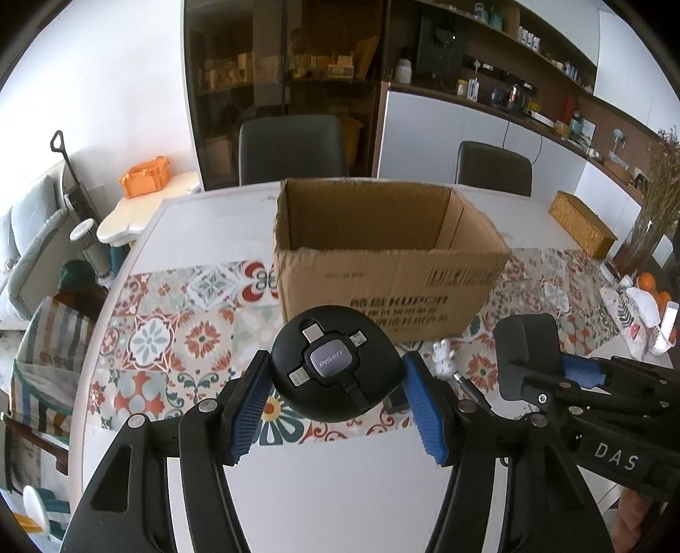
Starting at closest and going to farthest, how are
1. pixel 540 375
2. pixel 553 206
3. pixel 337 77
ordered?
pixel 540 375 < pixel 553 206 < pixel 337 77

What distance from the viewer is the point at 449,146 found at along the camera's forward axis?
3.278ft

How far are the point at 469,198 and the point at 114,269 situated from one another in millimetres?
1674

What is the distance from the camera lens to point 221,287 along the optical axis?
1.239 ft

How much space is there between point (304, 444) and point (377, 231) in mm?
287

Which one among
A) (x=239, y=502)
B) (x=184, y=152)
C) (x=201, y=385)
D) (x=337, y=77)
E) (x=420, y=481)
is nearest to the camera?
(x=239, y=502)

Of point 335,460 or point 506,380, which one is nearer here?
point 506,380

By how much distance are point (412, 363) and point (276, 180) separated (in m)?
0.904

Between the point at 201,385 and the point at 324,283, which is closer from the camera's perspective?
the point at 324,283

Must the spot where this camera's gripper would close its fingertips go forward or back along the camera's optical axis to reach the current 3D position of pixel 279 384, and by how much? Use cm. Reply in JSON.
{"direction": "back", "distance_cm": 2.6}

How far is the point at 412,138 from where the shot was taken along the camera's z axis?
0.967 metres

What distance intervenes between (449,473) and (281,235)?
0.307m

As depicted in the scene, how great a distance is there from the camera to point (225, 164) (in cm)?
110.1

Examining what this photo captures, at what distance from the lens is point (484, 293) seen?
0.846 feet

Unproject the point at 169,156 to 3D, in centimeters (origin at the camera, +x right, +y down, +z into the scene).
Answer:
(-101.6, -80.1, 119.0)

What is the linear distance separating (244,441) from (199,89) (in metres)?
1.298

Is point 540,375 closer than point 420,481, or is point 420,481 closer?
point 540,375

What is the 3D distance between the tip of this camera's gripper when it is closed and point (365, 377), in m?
0.029

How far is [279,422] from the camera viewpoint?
0.829ft

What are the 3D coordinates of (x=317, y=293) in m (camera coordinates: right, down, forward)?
(-0.018, 0.004, 0.234)

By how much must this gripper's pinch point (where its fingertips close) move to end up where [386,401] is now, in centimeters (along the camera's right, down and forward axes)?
(5.2, 8.5, 12.7)

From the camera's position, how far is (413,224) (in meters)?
0.356

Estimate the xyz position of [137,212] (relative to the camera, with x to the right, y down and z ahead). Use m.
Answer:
(-1.018, -0.390, 0.998)

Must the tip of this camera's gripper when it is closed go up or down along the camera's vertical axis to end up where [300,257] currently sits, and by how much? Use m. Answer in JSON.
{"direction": "up", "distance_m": 0.059}

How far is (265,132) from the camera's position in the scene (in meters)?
0.776

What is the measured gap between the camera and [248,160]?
31.72 inches

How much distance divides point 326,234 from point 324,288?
14.4 cm
